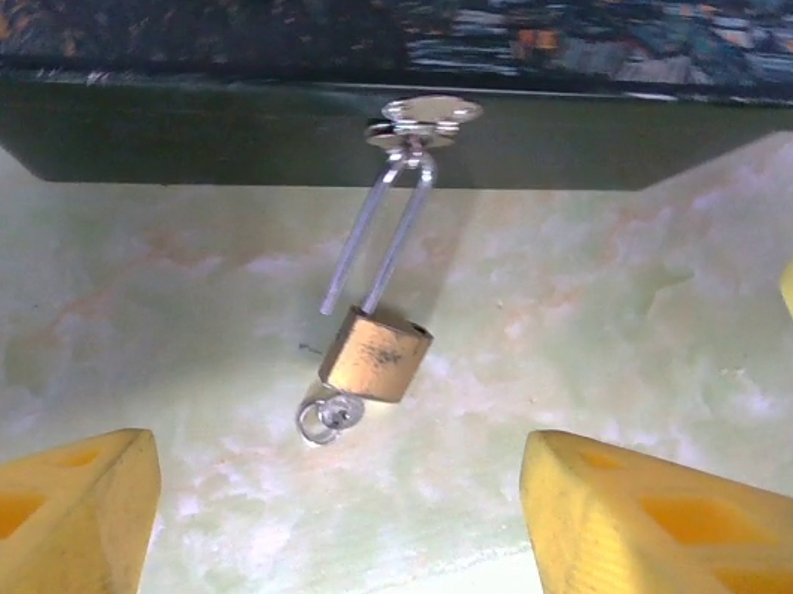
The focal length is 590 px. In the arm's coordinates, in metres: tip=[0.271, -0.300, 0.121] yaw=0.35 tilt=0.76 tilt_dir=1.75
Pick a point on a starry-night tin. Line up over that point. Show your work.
Starry-night tin: at (133, 30)
Where the gripper would land: (289, 400)
Error right in the picture: about -0.042 m
Error up in the picture: about 0.079 m
Picture right, in the arm's axes = (cos(yaw), sin(yaw)) = (cos(0.35), sin(0.35)) = (0.939, 0.343)
Picture up, in the arm's axes = (-sin(yaw), cos(yaw)) = (-0.343, 0.939)
Move = error right * picture right + error up * picture up = -0.042 * (0.939, 0.343) + 0.079 * (-0.343, 0.939) = (-0.067, 0.060) m
New position = tip + move = (0.271, -0.300) + (-0.067, 0.060) = (0.204, -0.240) m
Length of the move = sqrt((-0.067)^2 + 0.060^2) = 0.090 m
Lined up before moving (within 0.02 m)? 0.090 >= 0.02, so no
